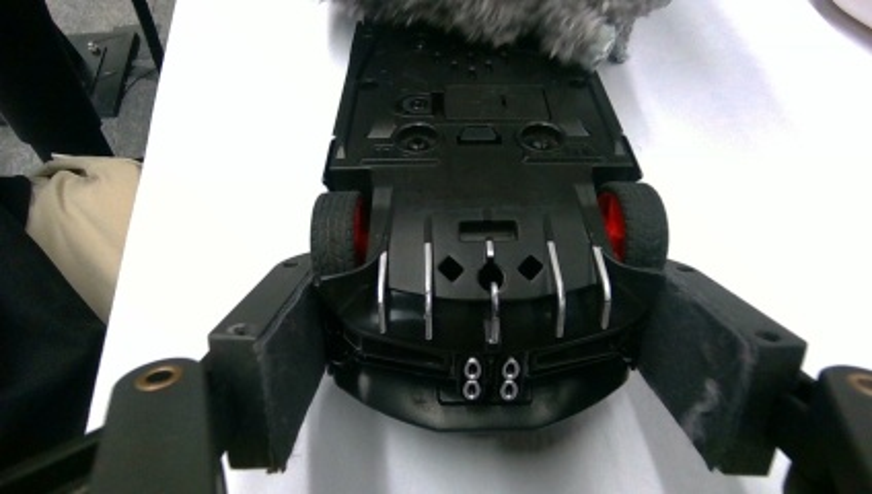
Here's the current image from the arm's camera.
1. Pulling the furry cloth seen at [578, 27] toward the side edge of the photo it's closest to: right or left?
right
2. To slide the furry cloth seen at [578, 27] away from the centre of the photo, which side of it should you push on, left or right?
left
